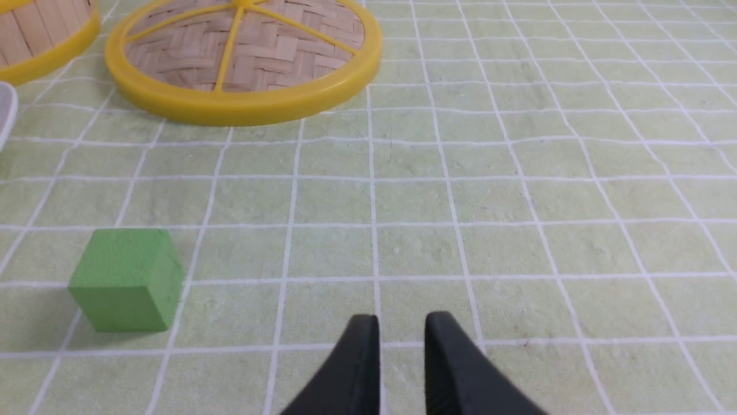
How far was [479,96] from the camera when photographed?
1.317 feet

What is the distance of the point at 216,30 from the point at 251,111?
0.283 feet

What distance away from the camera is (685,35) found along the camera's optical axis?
1.584 feet

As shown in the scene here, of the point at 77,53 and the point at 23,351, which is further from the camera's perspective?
the point at 77,53

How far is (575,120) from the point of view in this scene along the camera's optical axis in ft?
1.247

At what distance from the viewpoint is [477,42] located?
0.464 metres

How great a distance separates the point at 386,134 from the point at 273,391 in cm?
19.8

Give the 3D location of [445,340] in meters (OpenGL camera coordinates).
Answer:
(0.013, -0.023, -0.099)

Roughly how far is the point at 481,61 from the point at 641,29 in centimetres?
17.2

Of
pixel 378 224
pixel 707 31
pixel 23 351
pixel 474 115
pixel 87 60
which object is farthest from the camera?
pixel 707 31

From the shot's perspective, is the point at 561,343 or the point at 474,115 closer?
the point at 561,343

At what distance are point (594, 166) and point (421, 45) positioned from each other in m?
0.194

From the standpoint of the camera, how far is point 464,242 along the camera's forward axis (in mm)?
292

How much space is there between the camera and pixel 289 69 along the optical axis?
15.12 inches

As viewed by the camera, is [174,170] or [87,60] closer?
[174,170]

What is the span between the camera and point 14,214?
299mm

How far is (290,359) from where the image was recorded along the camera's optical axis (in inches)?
9.33

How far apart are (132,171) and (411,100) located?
200 millimetres

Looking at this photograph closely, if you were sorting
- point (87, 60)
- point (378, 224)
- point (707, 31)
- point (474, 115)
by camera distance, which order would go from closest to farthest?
point (378, 224)
point (474, 115)
point (87, 60)
point (707, 31)

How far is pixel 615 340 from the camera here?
24.8 centimetres

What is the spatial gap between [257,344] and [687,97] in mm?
369

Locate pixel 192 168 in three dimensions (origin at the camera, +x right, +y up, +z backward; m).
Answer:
(-0.119, 0.031, -0.331)

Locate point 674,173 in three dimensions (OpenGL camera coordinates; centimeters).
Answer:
(19.0, 2.8, -33.9)
